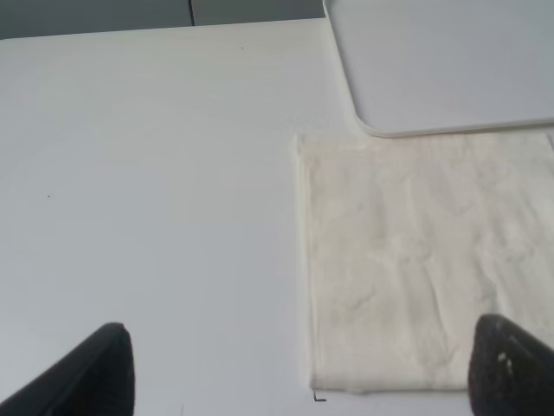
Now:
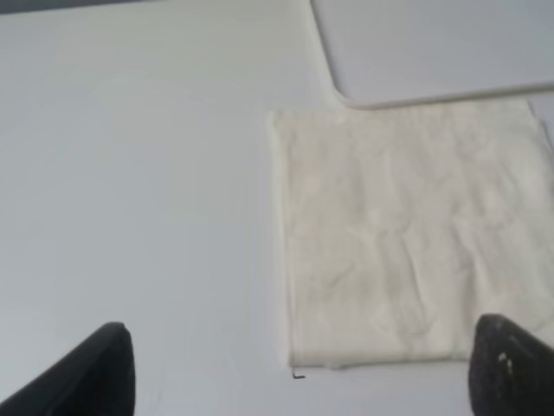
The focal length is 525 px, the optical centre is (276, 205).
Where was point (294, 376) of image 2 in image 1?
[315, 399]
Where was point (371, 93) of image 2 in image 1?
[393, 122]
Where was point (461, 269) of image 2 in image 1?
[483, 298]
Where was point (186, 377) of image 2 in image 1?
[207, 396]
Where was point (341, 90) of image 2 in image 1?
[363, 118]
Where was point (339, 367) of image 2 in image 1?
[361, 393]
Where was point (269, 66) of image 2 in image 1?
[293, 93]
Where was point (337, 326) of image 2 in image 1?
[358, 351]
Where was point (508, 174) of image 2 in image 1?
[529, 206]
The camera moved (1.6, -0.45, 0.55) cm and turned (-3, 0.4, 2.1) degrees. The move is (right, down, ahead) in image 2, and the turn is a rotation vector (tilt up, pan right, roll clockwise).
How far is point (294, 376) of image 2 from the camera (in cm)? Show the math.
In image 1: (315, 399)
Lens distortion: small
With the camera's turn undone = (315, 399) rotated by (3, -0.4, -2.1) degrees = (317, 367)
Parallax in x = 317 - 294 = 23 px
Pixels from centre = 317 - 276 = 41 px
Depth = (focal length * move right - pixels from centre * move ahead) / parallax = (525 * 1.6 - 41 * 0.55) / 23 = (840 - 22.55) / 23 = 817.45 / 23 = 35.5 cm
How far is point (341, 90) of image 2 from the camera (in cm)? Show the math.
In image 1: (363, 118)
Lens distortion: small
With the camera's turn undone = (363, 118) rotated by (3, -0.4, -2.1) degrees = (356, 86)
Parallax in x = 356 - 341 = 15 px
Pixels from centre = 356 - 276 = 80 px
Depth = (focal length * move right - pixels from centre * move ahead) / parallax = (525 * 1.6 - 80 * 0.55) / 15 = (840 - 44) / 15 = 796 / 15 = 53.1 cm
